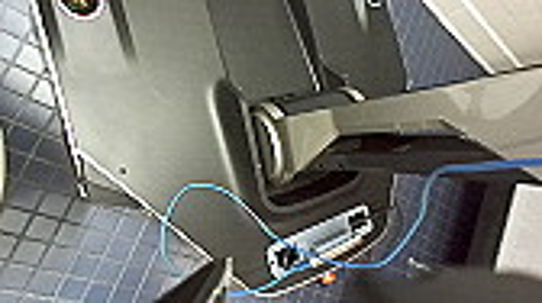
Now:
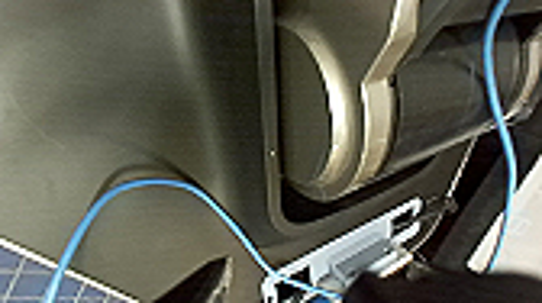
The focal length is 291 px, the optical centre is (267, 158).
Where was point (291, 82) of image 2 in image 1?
[260, 131]
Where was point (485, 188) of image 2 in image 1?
[480, 226]
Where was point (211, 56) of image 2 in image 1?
[229, 128]
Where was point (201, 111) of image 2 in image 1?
[227, 151]
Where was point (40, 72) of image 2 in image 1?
[168, 139]
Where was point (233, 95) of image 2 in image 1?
[239, 142]
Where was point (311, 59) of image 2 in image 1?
[264, 121]
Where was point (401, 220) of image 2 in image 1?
[357, 217]
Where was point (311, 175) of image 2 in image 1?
[274, 167]
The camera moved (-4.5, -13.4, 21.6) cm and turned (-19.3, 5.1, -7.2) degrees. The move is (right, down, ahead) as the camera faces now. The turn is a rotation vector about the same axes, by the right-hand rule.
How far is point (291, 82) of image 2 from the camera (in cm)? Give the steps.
Match in image 1: (260, 131)
Lens distortion: small
Without the rotation = (260, 131) rotated by (19.3, -5.1, 7.2) degrees = (242, 22)
Parallax in y = 22 - 82 = -60 px
Pixels from centre = 22 - 158 = -136 px
Depth = (focal length * move down - pixels from centre * move ahead) / parallax = (291 * (-13.4) - (-136) * 21.6) / (-60) = (-3899.4 - (-2937.6)) / (-60) = -961.8 / (-60) = 16.0 cm
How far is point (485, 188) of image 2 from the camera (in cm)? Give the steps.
Match in image 1: (480, 226)
Lens distortion: small
Without the rotation = (480, 226) rotated by (19.3, -5.1, 7.2) degrees = (433, 148)
Parallax in x = 433 - 485 = -52 px
Pixels from centre = 433 - 267 = 166 px
Depth = (focal length * move right - pixels from centre * move ahead) / parallax = (291 * (-4.5) - 166 * 21.6) / (-52) = (-1309.5 - 3585.6) / (-52) = -4895.1 / (-52) = 94.1 cm
